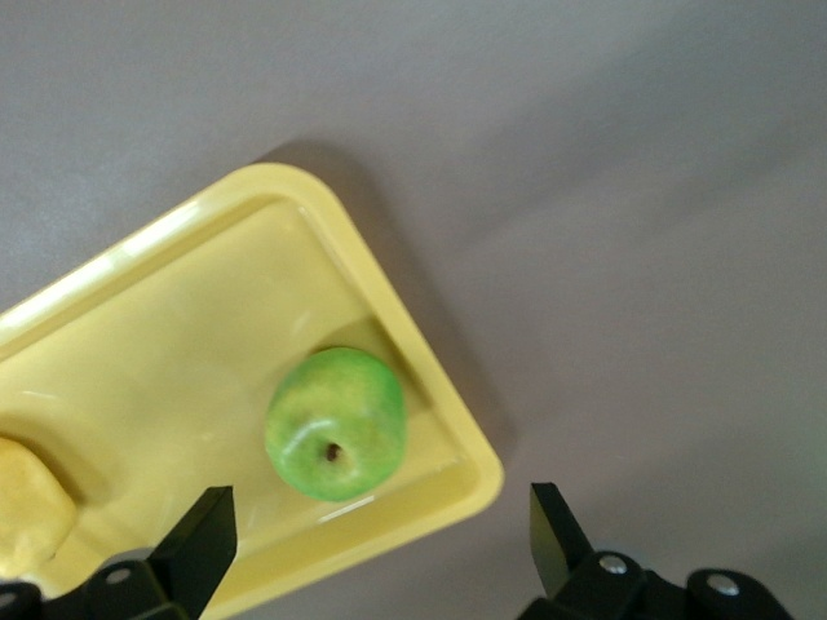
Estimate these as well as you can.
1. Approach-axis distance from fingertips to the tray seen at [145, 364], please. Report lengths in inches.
~5.7 in
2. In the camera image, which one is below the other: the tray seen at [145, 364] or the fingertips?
The fingertips
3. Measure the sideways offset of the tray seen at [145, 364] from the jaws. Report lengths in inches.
Left 6.1 in
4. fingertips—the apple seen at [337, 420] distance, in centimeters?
~10.0 cm
